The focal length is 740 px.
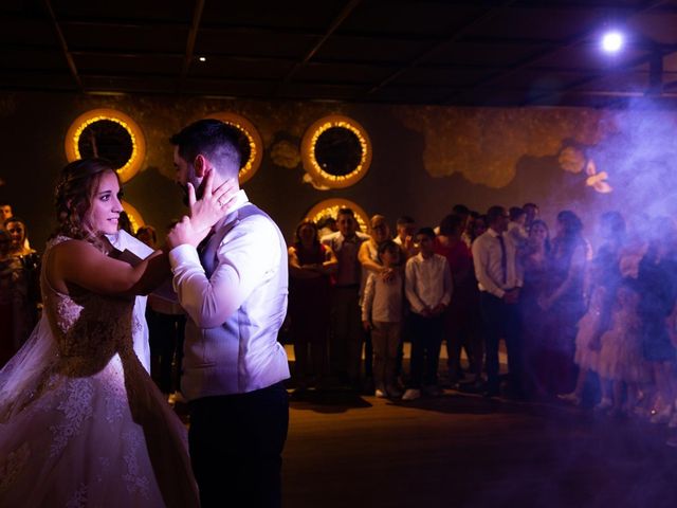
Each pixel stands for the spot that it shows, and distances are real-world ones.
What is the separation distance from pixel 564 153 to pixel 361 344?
587 cm

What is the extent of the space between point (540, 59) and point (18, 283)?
5923 millimetres

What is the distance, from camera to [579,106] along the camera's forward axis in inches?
441

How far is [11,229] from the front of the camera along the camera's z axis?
641 centimetres

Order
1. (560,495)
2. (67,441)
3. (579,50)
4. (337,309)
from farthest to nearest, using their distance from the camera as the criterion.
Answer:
(579,50), (337,309), (560,495), (67,441)

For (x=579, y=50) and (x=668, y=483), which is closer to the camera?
(x=668, y=483)

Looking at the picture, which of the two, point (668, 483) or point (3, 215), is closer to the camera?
point (668, 483)

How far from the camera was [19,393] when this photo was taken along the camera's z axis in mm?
2506

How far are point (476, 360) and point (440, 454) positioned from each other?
2.47m

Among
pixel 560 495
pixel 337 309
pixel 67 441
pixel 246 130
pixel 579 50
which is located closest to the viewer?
pixel 67 441

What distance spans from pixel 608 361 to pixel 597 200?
616 centimetres

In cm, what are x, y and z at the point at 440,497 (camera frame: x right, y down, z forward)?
(51, 122, 372)

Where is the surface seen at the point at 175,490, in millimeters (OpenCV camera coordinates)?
(-520, 753, 2369)

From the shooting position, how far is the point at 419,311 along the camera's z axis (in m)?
6.41

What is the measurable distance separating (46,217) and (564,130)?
750cm

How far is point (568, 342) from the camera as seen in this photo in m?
6.10

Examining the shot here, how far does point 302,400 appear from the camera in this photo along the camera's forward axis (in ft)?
20.3

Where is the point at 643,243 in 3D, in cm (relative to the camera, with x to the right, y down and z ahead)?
(220, -7, 537)

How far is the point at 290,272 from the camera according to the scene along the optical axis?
676cm

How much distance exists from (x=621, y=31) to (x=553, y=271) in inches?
116

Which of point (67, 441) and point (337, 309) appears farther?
point (337, 309)

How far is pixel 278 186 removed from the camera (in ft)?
34.1

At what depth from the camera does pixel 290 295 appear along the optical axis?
6750 mm
